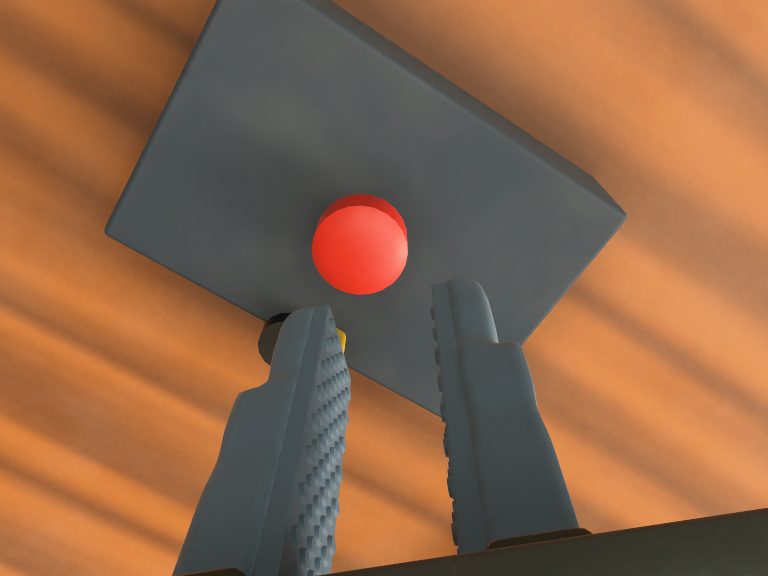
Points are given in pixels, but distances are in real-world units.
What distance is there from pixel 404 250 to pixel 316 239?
2.4 cm

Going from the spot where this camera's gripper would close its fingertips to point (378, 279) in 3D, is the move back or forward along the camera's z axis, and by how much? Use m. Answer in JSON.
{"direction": "forward", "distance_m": 0.039}

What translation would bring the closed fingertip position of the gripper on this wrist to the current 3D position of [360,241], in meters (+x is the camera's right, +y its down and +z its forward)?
(-0.007, -0.022, 0.034)

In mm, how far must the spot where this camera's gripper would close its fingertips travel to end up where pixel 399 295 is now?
67

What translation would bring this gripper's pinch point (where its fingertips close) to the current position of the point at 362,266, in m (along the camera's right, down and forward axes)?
(-0.007, -0.016, 0.037)

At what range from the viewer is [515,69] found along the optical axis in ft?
0.747

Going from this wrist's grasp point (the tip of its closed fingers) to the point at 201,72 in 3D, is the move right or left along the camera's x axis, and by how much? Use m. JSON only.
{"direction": "left", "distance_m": 0.051}

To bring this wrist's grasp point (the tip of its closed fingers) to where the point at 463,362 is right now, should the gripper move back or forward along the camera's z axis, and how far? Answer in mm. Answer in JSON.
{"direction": "back", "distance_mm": 37}

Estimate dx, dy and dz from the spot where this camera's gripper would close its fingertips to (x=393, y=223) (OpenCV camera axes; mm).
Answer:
(1, -27, 34)

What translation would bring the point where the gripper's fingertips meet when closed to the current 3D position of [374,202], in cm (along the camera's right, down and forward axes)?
(-0.4, -3.3, 3.7)

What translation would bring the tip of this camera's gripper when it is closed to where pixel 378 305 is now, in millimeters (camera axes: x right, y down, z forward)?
(-3, -4, 68)

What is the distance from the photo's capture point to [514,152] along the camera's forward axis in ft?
0.653

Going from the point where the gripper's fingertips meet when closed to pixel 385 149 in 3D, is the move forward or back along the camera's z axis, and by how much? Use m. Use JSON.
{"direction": "forward", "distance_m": 0.047}

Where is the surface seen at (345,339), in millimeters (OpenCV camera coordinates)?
(-12, 16, 221)

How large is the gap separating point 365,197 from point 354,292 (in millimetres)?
26

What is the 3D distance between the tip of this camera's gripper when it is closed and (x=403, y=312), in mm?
69

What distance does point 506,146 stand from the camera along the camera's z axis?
198mm

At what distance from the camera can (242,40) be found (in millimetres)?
187

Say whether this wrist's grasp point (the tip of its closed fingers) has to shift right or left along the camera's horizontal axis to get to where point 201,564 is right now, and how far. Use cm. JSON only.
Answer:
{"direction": "left", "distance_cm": 2.4}

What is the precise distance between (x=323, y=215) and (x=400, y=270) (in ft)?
0.085
